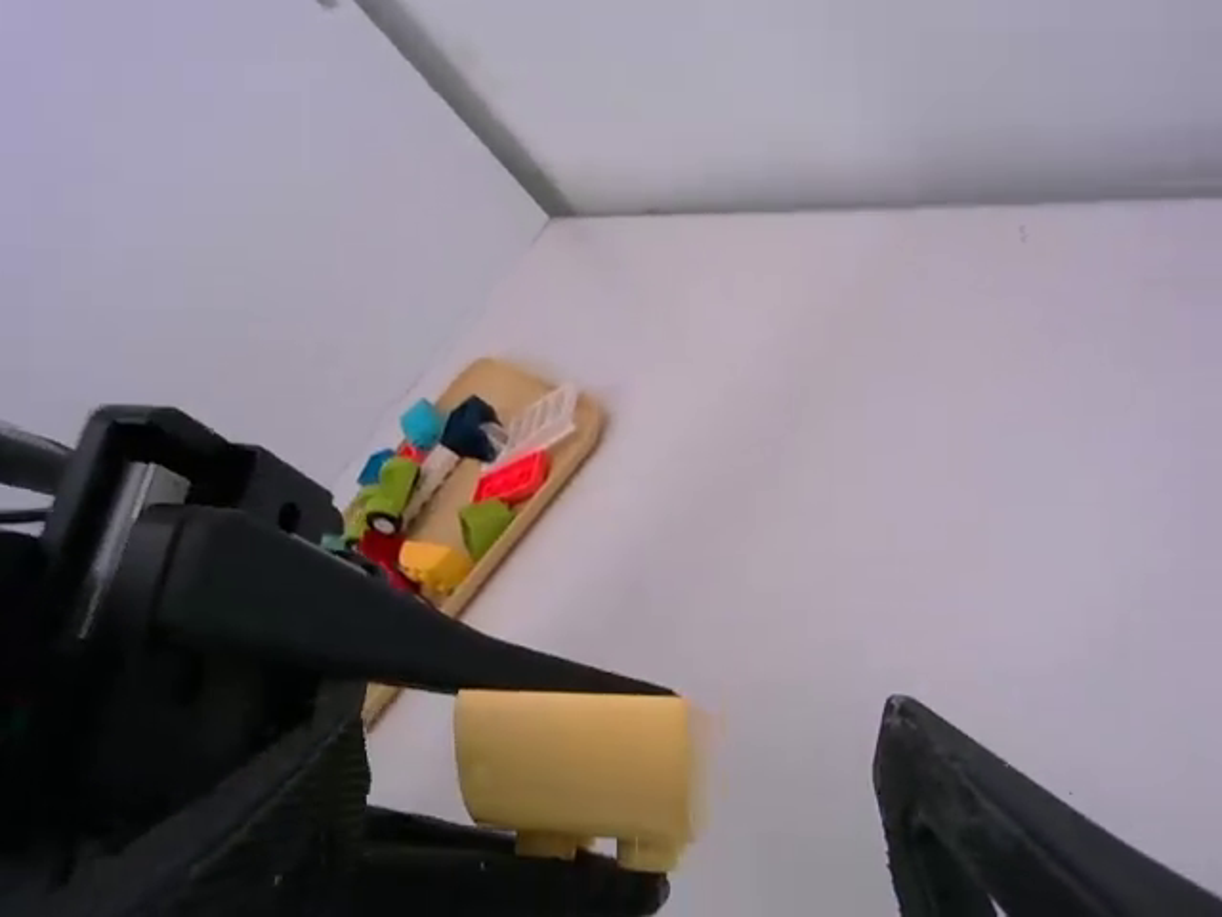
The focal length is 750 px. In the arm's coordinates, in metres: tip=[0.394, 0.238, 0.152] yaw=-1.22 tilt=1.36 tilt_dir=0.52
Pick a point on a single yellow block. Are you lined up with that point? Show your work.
Single yellow block: at (575, 755)
Spot straight below the gripper: (666, 772)
Error right in the image ≈ -0.010 m
Error up in the image ≈ 0.002 m
Image right, in the arm's axes = (cos(yaw), sin(yaw)) = (cos(-1.22), sin(-1.22)) = (0.344, -0.939)
Image up, in the arm's axes = (-sin(yaw), cos(yaw)) = (0.939, 0.344)
Move = error right × image right + error up × image up = -0.010 × (0.344, -0.939) + 0.002 × (0.939, 0.344) = (-0.002, 0.010) m
Target = tip + move = (0.394, 0.238) + (-0.002, 0.010) = (0.392, 0.248) m
Length of the move = √((-0.002)² + 0.010²) = 0.010 m
Lined up (within 0.02 m)? 0.010 < 0.02, so yes
